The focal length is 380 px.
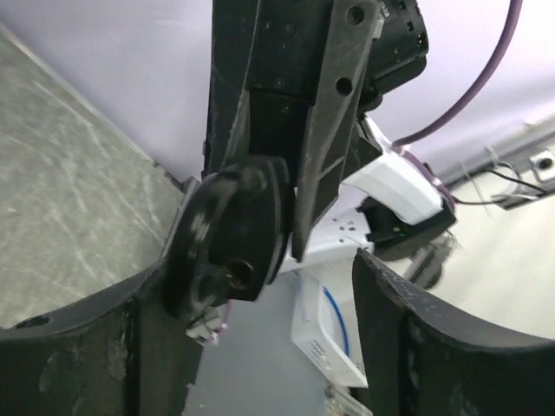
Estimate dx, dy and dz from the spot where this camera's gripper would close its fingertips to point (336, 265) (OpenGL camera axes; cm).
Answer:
(16.8, -14.3, -89.2)

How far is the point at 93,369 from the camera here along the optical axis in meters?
0.072

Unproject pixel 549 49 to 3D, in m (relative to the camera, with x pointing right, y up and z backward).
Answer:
(0.458, 0.266, -0.610)

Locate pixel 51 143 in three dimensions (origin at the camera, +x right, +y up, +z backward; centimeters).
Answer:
(-33.6, 9.6, -56.6)

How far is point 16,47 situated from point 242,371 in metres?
0.649

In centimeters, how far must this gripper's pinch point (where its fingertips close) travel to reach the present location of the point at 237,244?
1.9

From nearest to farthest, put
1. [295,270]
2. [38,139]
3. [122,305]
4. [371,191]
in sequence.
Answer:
[122,305] → [371,191] → [38,139] → [295,270]

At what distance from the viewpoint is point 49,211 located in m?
0.512

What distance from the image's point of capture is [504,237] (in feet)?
3.886

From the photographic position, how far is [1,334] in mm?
65

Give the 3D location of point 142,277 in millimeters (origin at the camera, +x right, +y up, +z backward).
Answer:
(-38, -20, -108)

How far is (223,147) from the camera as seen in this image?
156 millimetres

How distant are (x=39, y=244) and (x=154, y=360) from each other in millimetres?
461

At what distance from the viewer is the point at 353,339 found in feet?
3.278

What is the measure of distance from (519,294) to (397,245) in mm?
1216

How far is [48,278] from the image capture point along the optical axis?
468 millimetres

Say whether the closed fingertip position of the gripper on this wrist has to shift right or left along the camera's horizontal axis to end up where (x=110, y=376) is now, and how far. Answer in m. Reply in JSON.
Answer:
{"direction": "left", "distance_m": 0.034}

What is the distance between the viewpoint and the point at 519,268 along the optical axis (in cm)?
129.1

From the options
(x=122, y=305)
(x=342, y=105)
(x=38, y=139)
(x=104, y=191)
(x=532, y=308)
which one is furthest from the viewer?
(x=532, y=308)

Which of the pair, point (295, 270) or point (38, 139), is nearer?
point (38, 139)

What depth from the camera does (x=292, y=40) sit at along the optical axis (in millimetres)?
184

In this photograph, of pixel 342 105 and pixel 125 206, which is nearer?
pixel 342 105

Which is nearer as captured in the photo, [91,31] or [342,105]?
[342,105]

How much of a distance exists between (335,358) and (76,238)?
0.574 metres

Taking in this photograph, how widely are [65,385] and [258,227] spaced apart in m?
0.082

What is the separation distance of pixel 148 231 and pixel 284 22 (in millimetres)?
528

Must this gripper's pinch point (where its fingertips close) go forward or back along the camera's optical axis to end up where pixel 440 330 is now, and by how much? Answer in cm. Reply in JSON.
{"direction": "back", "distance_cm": 7.9}
